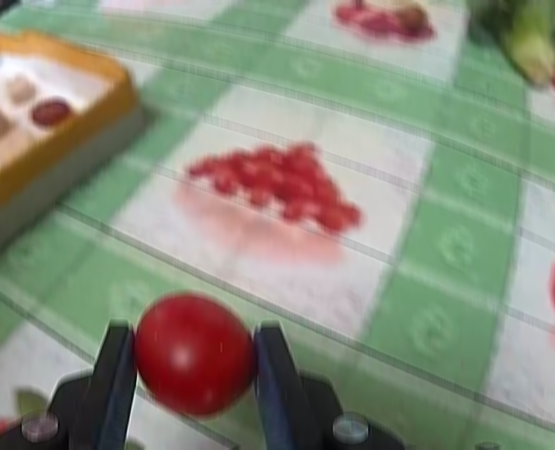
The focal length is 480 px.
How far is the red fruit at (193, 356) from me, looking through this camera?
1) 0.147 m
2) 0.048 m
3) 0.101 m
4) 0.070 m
3
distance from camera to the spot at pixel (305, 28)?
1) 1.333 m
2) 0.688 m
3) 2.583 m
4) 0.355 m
4
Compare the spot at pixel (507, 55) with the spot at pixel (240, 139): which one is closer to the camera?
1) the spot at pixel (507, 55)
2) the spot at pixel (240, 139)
2
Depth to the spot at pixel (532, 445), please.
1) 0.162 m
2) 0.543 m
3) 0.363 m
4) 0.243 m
1
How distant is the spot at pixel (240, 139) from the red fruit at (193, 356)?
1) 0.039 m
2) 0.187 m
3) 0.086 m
2
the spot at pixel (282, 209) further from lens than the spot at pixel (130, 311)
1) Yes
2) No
1
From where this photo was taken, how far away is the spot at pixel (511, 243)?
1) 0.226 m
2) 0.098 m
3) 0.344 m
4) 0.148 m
1
